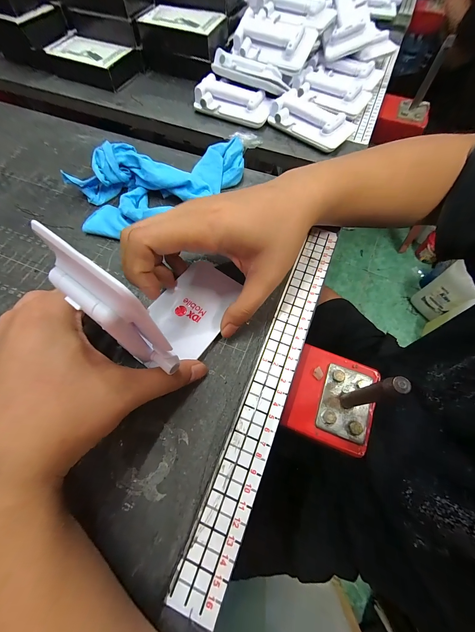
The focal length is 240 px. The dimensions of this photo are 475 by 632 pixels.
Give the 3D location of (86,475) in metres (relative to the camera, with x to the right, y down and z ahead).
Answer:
(-0.103, 0.110, 0.158)

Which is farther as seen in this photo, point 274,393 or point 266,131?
point 266,131

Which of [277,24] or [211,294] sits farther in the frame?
[277,24]

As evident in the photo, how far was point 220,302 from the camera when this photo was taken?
214 mm

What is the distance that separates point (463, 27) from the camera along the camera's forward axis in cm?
63.3

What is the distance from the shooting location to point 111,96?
0.366 metres

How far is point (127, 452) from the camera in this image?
0.169 meters

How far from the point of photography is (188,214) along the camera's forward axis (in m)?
0.161

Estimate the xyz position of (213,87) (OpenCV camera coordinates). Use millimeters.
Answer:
(-33, -317, 338)

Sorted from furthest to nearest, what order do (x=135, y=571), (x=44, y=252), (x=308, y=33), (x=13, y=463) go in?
1. (x=308, y=33)
2. (x=44, y=252)
3. (x=135, y=571)
4. (x=13, y=463)

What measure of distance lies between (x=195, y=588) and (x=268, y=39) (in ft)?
1.930

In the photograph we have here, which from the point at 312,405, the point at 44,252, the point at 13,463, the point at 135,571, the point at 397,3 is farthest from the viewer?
the point at 397,3

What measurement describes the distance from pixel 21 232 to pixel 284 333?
30.0 cm

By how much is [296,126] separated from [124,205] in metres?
0.255

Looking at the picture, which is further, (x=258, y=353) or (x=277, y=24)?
(x=277, y=24)

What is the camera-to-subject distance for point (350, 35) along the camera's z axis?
0.345m

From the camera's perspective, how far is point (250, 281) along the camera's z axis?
182 millimetres

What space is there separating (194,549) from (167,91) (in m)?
0.560

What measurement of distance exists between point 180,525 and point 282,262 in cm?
19.7

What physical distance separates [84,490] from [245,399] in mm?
124

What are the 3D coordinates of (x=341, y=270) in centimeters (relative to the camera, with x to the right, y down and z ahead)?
(53.8, -23.2, 121.7)

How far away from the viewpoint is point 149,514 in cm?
15.3

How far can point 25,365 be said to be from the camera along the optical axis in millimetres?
121
